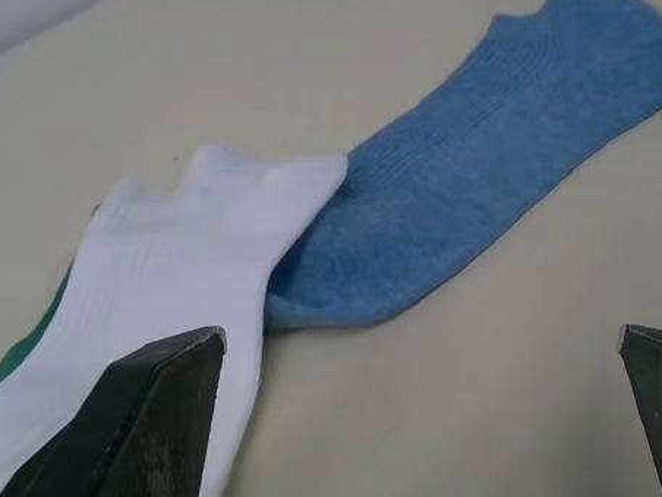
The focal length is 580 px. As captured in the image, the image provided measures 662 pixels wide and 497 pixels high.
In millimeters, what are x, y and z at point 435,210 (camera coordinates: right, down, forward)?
(39, -14, 212)

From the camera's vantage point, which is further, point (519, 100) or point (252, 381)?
point (519, 100)

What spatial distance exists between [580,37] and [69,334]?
0.797 ft

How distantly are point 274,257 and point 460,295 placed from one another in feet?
0.210

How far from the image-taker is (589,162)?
0.744 feet

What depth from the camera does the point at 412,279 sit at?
193mm

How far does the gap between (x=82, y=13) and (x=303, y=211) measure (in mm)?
376

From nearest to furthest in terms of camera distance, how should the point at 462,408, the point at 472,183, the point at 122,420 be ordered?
the point at 122,420, the point at 462,408, the point at 472,183

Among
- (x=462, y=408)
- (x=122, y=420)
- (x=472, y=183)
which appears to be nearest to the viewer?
(x=122, y=420)

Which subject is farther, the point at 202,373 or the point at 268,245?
the point at 268,245

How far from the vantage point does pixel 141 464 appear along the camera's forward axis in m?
0.066

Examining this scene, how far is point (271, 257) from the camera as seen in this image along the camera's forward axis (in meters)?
0.196

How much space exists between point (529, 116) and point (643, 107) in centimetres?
4.5

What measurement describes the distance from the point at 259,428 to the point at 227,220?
0.079 metres

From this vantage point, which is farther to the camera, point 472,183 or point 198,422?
point 472,183

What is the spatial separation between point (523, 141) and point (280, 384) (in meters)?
0.134

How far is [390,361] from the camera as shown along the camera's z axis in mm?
181

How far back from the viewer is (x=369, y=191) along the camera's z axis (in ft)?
0.739

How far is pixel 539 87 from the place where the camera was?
0.248m

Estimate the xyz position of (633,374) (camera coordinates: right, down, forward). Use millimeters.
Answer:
(52, 22, 94)

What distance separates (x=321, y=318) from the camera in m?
0.186

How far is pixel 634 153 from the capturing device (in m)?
0.222

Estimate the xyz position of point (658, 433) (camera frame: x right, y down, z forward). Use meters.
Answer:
(0.051, 0.029, 0.085)
